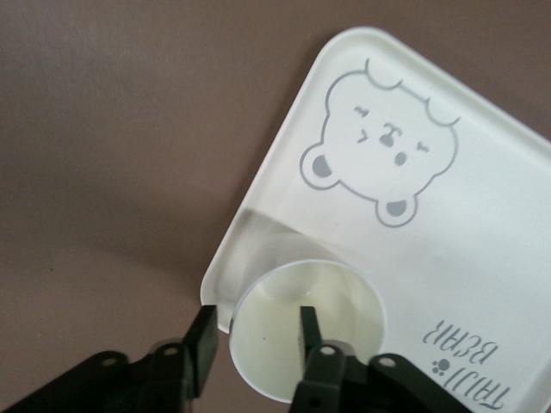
(1) Estimate depth: point (248, 176).
Solution: Roughly 0.224 metres.
(2) Can you tell how far the tray seen at (482, 258) is from the camera?
Solution: Roughly 0.255 metres.
(3) Is point (493, 83) more than 0.1 metres from where the picture was taken?
Solution: Yes.
(4) What distance separates point (217, 89) from the camera?
Solution: Roughly 0.211 metres.
(5) Depth of point (495, 159) from the viewer?
Solution: Roughly 0.239 metres.
(6) Give the depth of point (457, 290) relative to the camera.
Solution: Roughly 0.258 metres.
